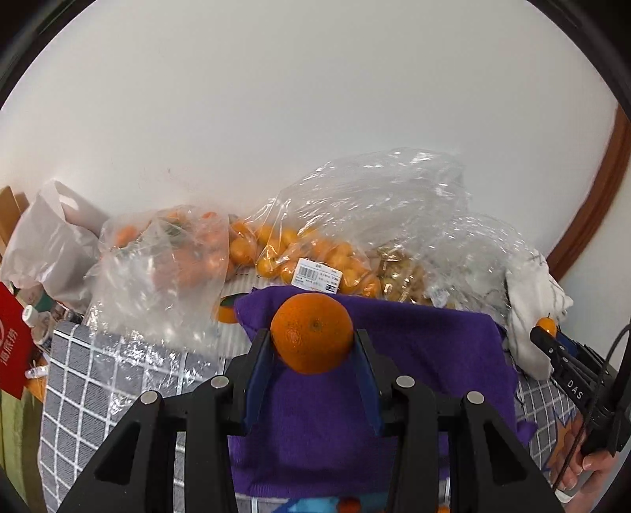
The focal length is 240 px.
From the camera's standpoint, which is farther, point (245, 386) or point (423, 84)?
point (423, 84)

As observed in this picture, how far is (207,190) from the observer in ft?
1.067

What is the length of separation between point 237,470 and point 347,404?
0.427ft

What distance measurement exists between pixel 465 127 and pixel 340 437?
0.416 m

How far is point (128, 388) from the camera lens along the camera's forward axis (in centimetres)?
18.3

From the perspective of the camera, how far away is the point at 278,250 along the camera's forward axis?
30.5cm

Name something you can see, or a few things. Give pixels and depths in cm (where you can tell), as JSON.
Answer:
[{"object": "red packet", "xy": [12, 347]}, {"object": "purple cloth", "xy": [434, 355], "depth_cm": 27.2}]

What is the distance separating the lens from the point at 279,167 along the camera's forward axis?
0.303 m

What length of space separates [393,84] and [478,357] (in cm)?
38.0

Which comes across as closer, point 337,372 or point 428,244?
point 337,372

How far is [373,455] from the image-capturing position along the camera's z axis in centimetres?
18.8

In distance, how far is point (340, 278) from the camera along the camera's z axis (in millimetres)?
299

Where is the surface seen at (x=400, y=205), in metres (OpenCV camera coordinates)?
(0.123, -0.094, 0.312)

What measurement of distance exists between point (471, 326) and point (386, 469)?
22.2 centimetres

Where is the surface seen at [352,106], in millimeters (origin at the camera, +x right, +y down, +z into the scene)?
(51, -205, 244)

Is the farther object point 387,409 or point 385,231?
point 385,231

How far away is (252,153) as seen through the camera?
0.291m

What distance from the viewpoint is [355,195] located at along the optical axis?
0.297 m
